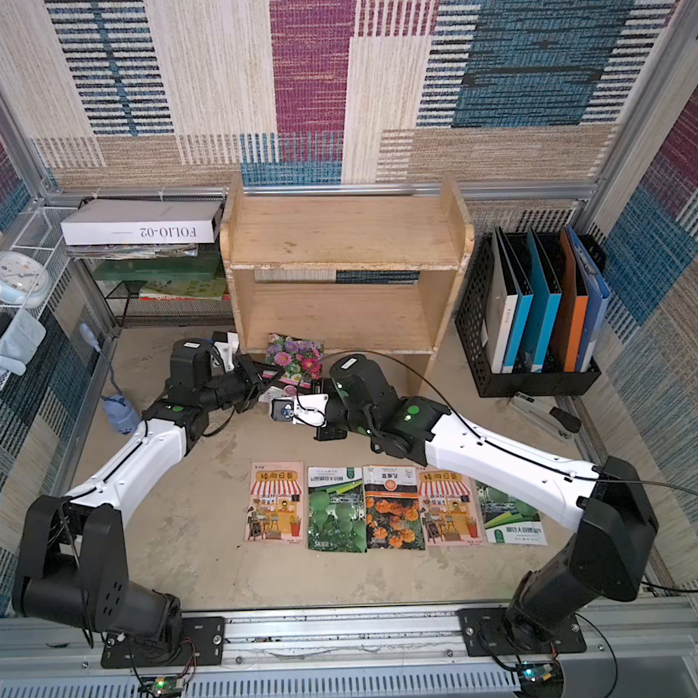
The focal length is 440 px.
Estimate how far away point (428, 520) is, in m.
0.88
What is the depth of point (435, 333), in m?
0.85
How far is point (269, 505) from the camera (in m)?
0.90
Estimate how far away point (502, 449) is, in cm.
50.8
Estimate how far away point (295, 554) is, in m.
0.85
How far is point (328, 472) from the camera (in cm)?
94.4
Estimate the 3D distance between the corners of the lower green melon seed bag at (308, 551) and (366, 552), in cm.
11.1
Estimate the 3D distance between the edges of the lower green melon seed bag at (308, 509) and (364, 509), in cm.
11.3
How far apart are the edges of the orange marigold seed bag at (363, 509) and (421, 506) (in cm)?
11.8
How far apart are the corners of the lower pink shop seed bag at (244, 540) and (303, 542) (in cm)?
11.6
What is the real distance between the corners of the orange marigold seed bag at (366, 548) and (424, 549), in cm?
11.0
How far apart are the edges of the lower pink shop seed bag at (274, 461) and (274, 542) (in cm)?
16.6
